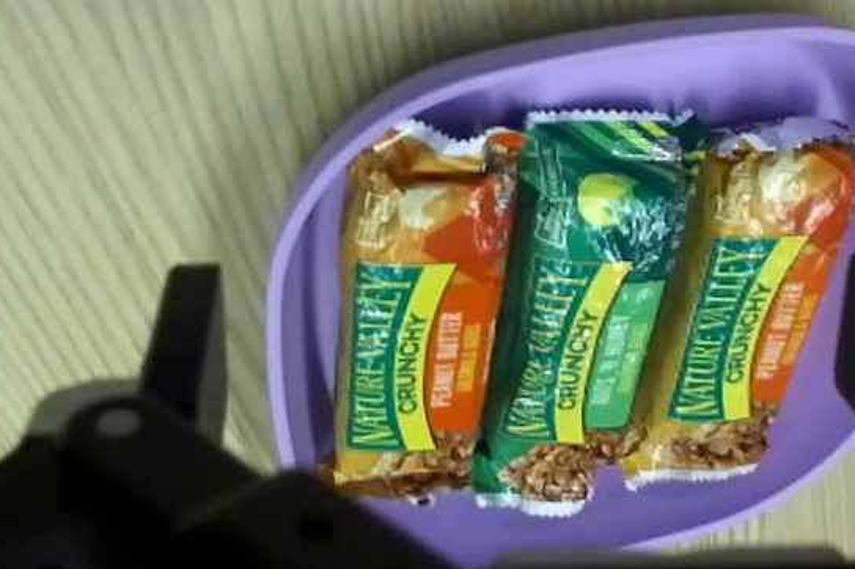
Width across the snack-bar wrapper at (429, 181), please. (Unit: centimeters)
4 cm.
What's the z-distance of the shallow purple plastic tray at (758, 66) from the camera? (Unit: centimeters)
29 cm.
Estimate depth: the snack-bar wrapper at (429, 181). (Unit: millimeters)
280 mm.
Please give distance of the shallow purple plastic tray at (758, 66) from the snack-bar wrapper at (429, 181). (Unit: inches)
4 in.
